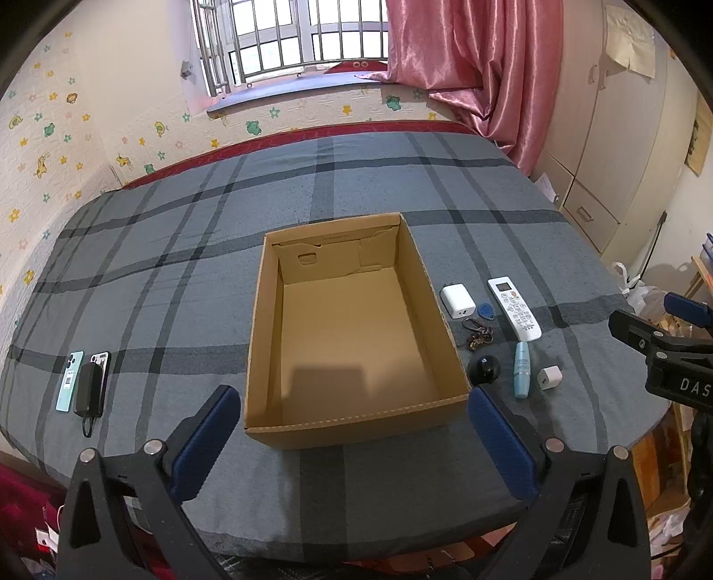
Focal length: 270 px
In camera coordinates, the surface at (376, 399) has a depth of 0.354 metres.
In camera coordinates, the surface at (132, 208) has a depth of 0.775 metres.
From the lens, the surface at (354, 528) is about 0.248 metres away.
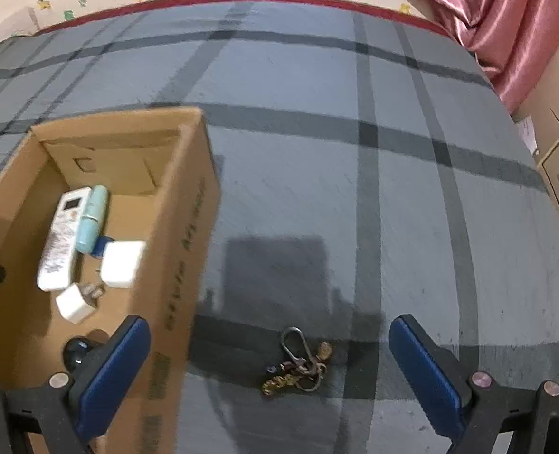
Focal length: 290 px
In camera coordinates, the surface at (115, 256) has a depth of 0.240 metres.
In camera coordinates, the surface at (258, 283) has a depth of 0.262 metres.
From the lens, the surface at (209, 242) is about 0.277 metres away.
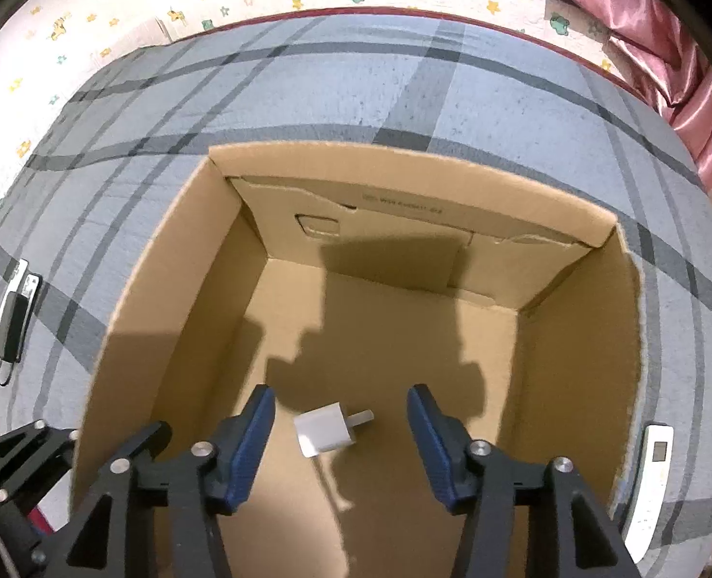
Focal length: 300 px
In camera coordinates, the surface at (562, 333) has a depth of 0.136 metres.
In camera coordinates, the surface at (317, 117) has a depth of 0.315 metres.
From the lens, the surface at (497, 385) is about 0.178 metres away.
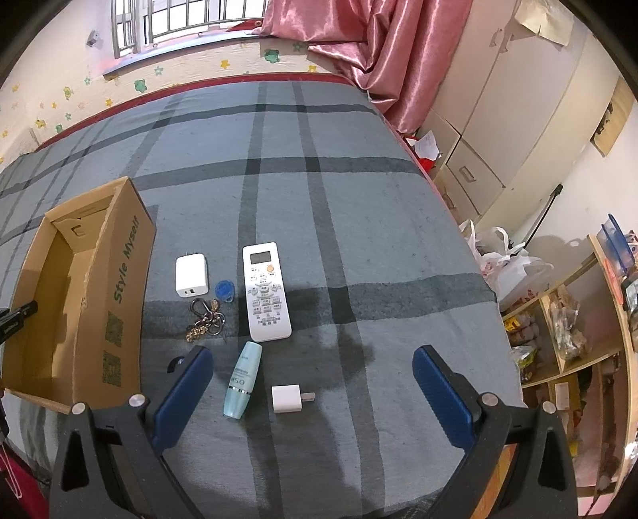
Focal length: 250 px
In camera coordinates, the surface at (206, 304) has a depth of 0.288 metres.
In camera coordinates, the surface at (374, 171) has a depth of 0.452 metres.
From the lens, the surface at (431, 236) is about 0.374 metres away.
